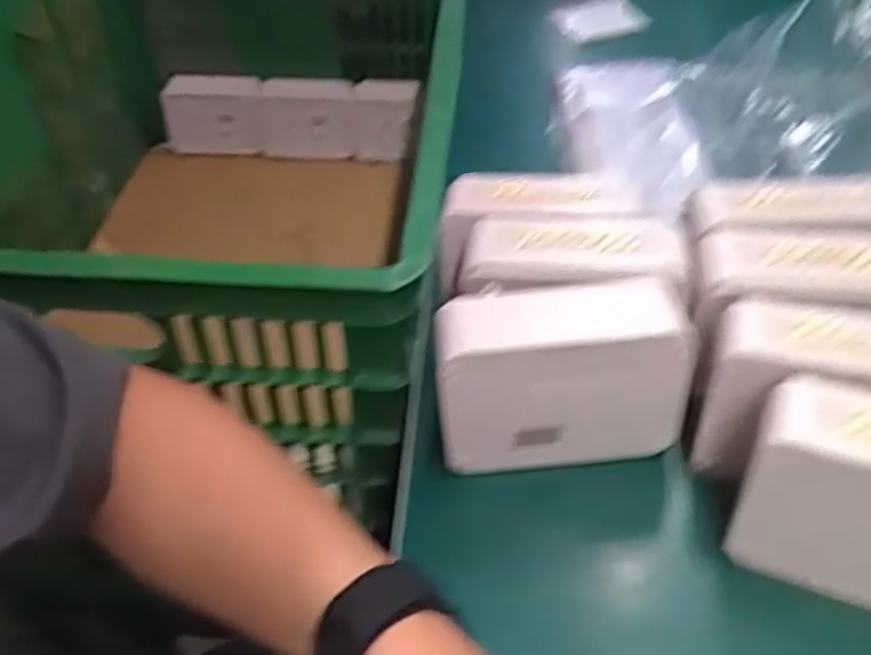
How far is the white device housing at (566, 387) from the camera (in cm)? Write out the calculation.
Edge pixels: (436, 389), (695, 361)
Actual size ≈ 14.2 cm
Size in the image = √((695 − 436)² + (389 − 361)²) = 261 px
Focal length ≈ 770 px
Depth = focal length × actual size ÷ size in the image = 770 × 14.2 ÷ 261 = 41.9 cm
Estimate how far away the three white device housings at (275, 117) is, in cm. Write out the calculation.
Edge pixels: (163, 114), (413, 121)
Actual size ≈ 34.4 cm
Size in the image = √((413 − 163)² + (121 − 114)²) = 250 px
Depth = focal length × actual size ÷ size in the image = 770 × 34.4 ÷ 250 = 106.0 cm
